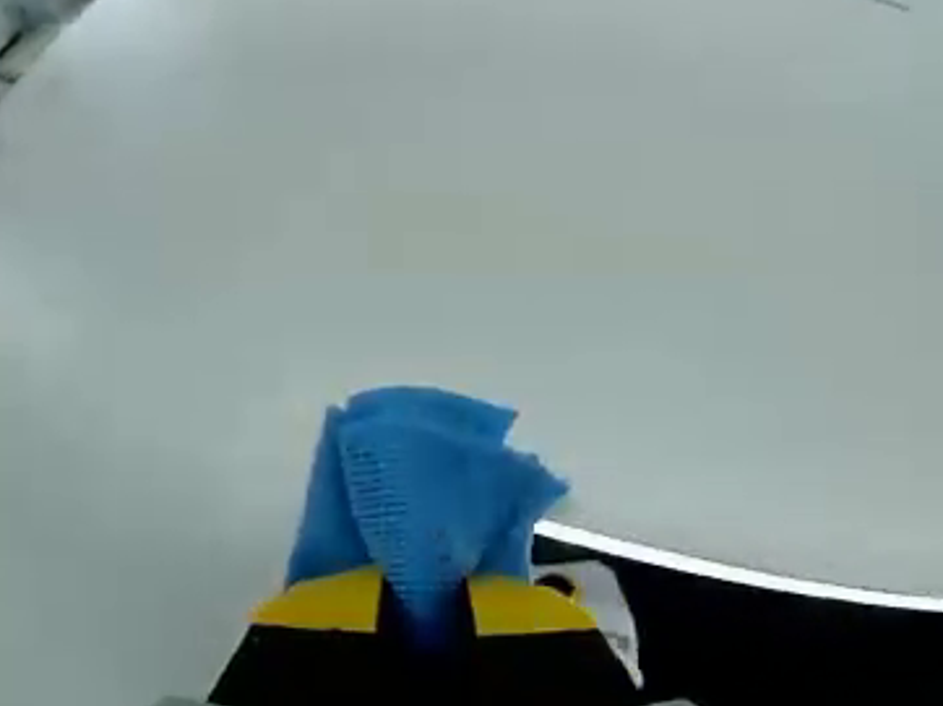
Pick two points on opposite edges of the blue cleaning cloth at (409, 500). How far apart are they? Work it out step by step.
Physical size ≈ 5.1 cm
Edge pixels: (312, 459), (528, 551)
Size in the image = sqrt((528 - 312)^2 + (551 - 459)^2) = 235 px
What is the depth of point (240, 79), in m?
0.267
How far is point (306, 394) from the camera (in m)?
0.167
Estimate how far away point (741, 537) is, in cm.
11.5
